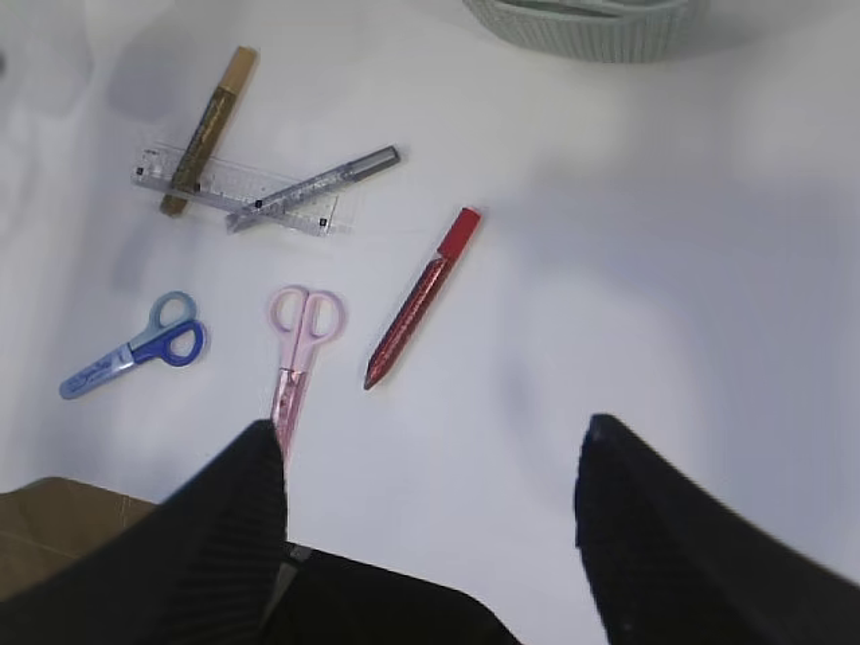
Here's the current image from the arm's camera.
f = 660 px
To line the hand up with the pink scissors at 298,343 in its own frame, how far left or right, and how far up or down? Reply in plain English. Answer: It's 0.080 m to the left and 0.137 m down in the gripper's frame.
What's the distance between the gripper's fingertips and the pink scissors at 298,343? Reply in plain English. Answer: It's 0.330 m.
